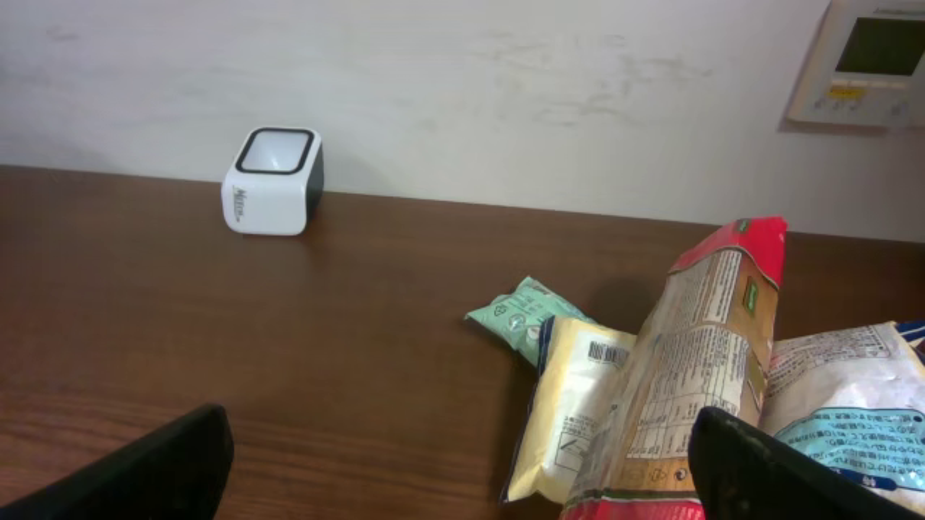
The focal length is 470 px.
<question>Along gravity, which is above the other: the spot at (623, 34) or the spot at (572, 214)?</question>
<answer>The spot at (623, 34).</answer>
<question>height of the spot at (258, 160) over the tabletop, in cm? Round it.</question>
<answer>7 centimeters.</answer>
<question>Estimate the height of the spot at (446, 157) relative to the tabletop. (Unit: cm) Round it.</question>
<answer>6 centimeters.</answer>
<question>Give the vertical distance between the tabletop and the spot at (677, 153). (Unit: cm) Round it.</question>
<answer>9 centimeters.</answer>
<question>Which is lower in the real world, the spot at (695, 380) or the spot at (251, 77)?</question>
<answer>The spot at (695, 380).</answer>
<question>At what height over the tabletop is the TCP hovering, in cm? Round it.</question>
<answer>17 centimeters.</answer>
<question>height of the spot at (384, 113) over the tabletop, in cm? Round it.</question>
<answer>11 centimeters.</answer>
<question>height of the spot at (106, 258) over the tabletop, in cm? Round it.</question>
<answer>0 centimeters.</answer>
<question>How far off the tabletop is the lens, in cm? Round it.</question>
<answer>25 centimeters.</answer>
